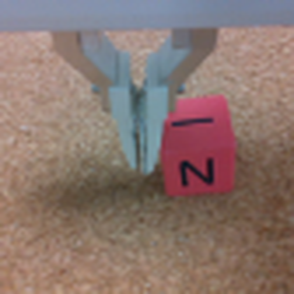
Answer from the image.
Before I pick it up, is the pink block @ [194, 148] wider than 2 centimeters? yep
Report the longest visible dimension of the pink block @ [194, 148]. 4.6 centimeters
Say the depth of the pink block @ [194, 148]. 16.5 centimeters
